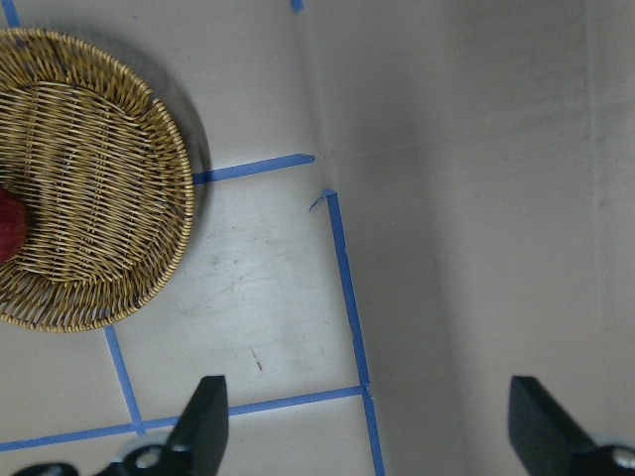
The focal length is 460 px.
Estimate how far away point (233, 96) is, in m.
0.394
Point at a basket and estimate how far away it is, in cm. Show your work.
Pixel: (99, 178)
Edge pixels: (97, 48), (97, 327)
Size in pixels = 327 - 48 = 279 px
True size ≈ 23.4 cm
Depth = focal length × true size / size in pixels = 460 × 23.4 / 279 = 38.6 cm
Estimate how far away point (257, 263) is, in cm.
43.5
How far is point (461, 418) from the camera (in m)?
0.478
